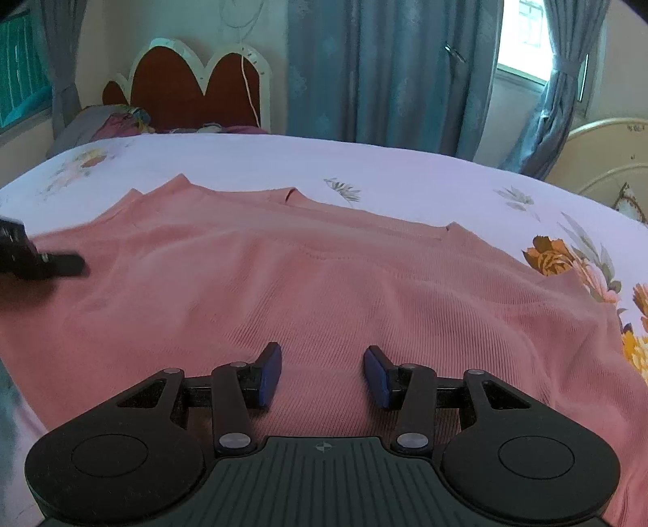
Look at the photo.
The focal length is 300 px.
measured depth of the spot at (124,493) (millimeters): 35
est. distance the spot at (525,382) to the spot at (429,405) (millimeters): 89
Euclidean distance the spot at (156,444) to the spot at (497,236) (millimeters): 315
camera depth of the spot at (497,236) (millimeters): 269
